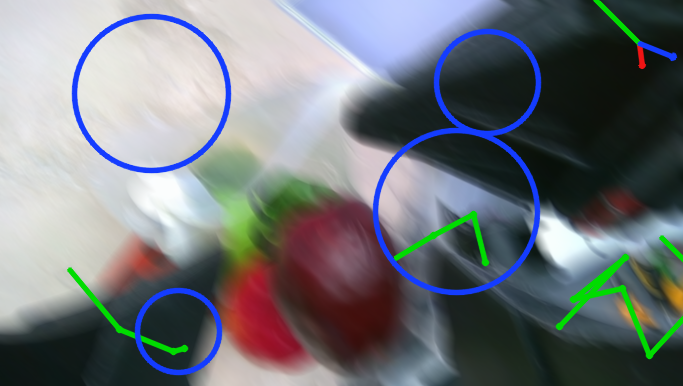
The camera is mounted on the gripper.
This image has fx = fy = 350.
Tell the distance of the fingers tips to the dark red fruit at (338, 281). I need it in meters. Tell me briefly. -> 0.022 metres away.
